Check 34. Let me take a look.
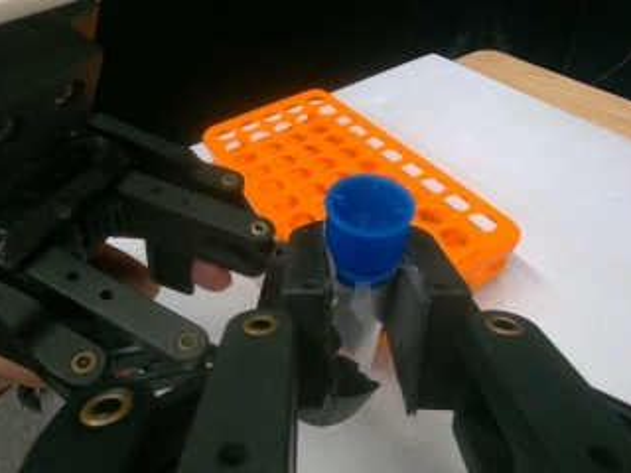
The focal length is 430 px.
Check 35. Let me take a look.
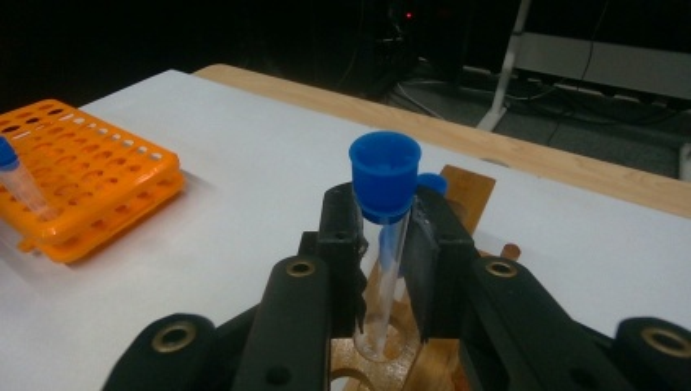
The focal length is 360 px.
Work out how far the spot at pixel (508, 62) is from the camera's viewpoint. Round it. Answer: 1.50 m
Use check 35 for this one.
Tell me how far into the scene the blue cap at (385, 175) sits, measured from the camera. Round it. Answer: 0.06 m
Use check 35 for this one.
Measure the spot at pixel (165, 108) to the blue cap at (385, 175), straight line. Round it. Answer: 0.53 m
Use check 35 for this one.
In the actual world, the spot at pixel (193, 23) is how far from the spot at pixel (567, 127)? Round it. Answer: 1.66 m
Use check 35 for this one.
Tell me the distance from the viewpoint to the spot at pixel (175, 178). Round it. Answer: 0.34 m
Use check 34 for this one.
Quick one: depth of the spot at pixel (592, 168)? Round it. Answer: 0.36 m
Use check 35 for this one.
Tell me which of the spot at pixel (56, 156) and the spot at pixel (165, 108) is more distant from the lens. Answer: the spot at pixel (165, 108)
